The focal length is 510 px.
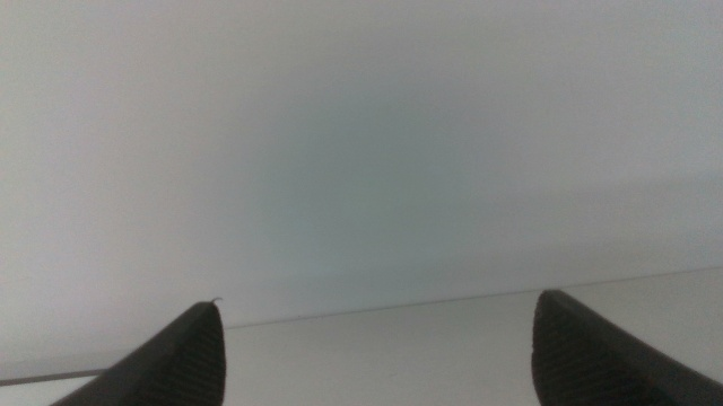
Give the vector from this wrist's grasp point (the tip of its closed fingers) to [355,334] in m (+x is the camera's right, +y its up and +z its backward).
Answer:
(-0.012, -0.152, -0.595)

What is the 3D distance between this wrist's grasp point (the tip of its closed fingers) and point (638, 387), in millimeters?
56

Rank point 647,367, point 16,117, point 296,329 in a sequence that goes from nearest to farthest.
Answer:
point 647,367 < point 16,117 < point 296,329

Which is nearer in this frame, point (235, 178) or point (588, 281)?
point (235, 178)

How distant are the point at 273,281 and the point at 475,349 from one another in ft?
0.93

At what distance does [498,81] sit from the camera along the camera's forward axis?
0.59 metres

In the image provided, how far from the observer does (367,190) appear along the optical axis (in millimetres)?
639

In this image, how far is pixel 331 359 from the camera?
26.87 inches

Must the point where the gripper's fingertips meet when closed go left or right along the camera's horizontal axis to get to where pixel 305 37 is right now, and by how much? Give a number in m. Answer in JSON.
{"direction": "left", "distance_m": 0.062}

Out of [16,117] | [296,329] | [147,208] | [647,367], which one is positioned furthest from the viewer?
[296,329]

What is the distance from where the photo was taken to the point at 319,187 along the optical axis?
2.068 ft

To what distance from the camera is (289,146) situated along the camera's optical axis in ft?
1.97

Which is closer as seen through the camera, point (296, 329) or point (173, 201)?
point (173, 201)

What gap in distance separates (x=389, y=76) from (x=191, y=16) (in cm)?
21.4

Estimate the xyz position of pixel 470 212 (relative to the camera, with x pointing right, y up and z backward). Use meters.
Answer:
(0.145, -0.012, -0.674)

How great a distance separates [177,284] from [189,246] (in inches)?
2.65

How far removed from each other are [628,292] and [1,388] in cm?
87.4

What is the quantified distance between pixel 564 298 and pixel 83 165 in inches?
23.59

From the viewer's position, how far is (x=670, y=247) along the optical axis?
75.0 cm

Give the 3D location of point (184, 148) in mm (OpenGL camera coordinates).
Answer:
(-202, 63, -589)

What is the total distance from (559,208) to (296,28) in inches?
16.15

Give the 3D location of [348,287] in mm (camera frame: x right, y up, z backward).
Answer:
(-17, -118, -722)

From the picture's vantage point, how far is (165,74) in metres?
0.55

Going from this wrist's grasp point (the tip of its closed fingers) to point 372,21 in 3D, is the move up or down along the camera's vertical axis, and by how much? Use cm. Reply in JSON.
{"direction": "up", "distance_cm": 22.2}

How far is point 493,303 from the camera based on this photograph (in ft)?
2.44

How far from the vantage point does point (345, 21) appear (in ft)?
1.76

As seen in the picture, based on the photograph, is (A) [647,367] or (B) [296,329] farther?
(B) [296,329]
